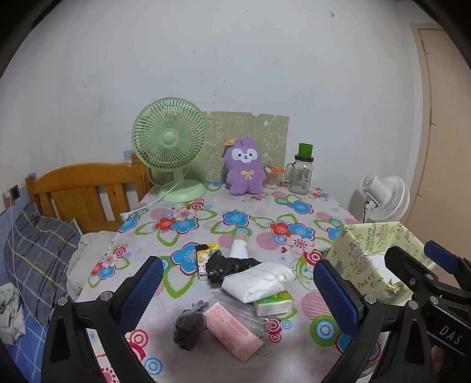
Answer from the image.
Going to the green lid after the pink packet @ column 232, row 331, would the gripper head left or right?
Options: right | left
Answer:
right
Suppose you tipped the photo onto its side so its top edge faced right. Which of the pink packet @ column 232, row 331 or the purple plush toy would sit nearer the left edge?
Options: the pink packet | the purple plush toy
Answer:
the pink packet
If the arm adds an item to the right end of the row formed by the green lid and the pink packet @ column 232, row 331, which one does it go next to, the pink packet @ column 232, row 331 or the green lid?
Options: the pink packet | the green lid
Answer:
the green lid
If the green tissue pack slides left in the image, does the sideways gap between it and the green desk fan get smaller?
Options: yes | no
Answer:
yes
